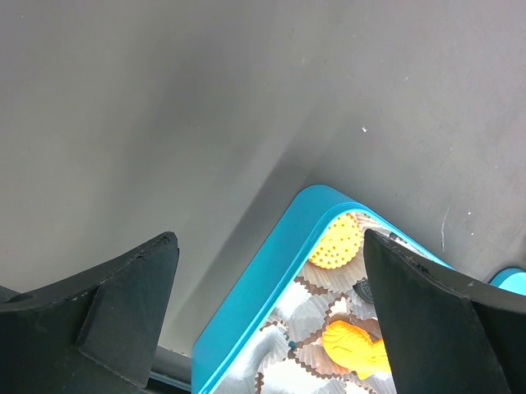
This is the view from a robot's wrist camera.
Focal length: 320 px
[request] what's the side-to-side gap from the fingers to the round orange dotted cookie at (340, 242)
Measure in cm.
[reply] 5 cm right.
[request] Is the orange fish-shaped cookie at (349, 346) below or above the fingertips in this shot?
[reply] Below.
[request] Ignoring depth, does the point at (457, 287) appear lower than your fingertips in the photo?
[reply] Yes.
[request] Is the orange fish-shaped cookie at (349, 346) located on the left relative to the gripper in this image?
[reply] No.
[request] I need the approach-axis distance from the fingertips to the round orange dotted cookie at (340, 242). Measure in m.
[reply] 0.05 m.
